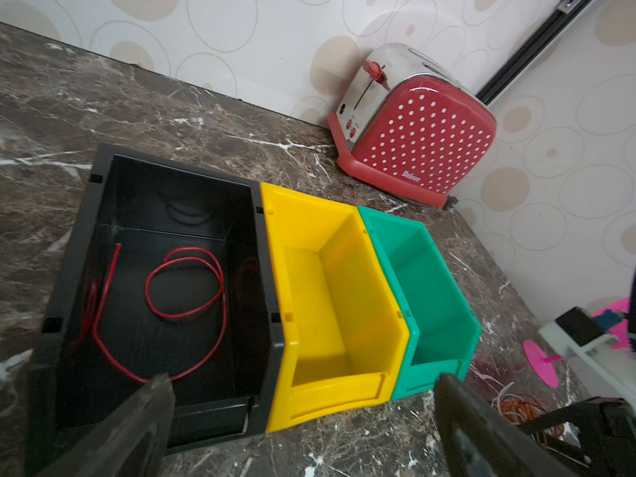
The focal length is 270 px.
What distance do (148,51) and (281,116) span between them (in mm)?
226

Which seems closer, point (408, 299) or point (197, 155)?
point (197, 155)

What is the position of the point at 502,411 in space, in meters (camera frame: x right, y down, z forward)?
(0.243, 0.215, 0.370)

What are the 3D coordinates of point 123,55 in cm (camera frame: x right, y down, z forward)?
(-29.1, -25.6, 38.1)

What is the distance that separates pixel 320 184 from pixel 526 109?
0.584 meters

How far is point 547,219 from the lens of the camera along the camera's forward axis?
64.1 centimetres

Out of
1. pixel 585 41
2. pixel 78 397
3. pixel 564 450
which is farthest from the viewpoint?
pixel 585 41

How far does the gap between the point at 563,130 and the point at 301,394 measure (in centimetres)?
77.4

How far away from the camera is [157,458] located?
3.25 inches

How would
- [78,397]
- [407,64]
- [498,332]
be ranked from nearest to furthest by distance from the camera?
[78,397], [407,64], [498,332]

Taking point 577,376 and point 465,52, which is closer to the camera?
point 577,376

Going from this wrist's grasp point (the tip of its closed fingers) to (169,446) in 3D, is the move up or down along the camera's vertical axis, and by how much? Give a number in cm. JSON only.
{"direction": "down", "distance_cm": 6.0}

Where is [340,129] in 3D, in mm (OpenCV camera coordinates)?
(41, -198, 525)

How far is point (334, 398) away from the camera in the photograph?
0.210 metres

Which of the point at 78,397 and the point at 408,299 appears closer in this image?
the point at 78,397

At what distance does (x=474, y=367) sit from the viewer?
0.392 m

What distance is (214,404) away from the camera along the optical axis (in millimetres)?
159

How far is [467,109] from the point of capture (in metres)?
0.445

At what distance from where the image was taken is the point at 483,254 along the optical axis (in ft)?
2.100

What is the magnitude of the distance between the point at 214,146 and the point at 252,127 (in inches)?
3.85

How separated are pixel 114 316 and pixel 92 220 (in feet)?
0.261

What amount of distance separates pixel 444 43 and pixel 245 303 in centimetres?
66.4

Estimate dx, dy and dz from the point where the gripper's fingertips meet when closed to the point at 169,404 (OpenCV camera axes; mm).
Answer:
(-47, 4, -5)

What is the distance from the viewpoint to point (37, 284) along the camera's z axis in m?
0.176

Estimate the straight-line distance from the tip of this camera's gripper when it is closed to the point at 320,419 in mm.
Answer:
169

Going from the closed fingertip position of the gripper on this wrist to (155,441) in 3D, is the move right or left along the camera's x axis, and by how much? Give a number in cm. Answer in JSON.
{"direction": "left", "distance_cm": 4.6}

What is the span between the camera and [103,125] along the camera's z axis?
281mm
